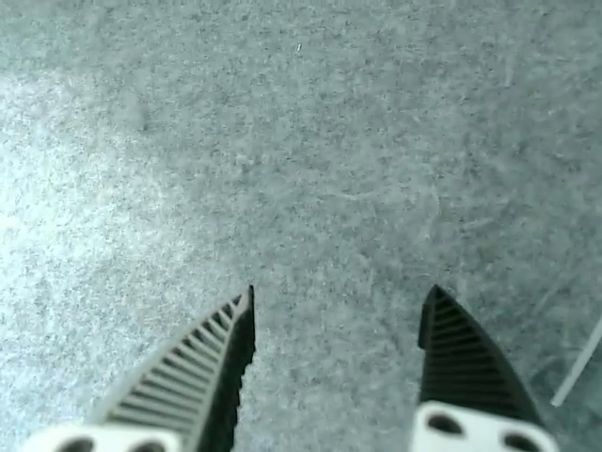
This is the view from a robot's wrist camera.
Of the point at column 175, row 357 and the point at column 245, row 50, which sits deeper in the scene?
Answer:
I think the point at column 245, row 50.
Estimate how far from the lens the point at column 307, row 211 is.
Answer:
The point at column 307, row 211 sits about 24.3 cm away.
I want to know how far the point at column 202, row 339 is from the point at column 424, row 281.
Answer:
Just about 14.4 cm.
how much deeper in the frame is the point at column 416, row 23 than the point at column 202, row 339
Answer:
It's 16.5 cm deeper.
Is the point at column 146, row 226 farther from the camera than the point at column 424, row 281, or is it the other way around?
Answer:
I think the point at column 146, row 226.
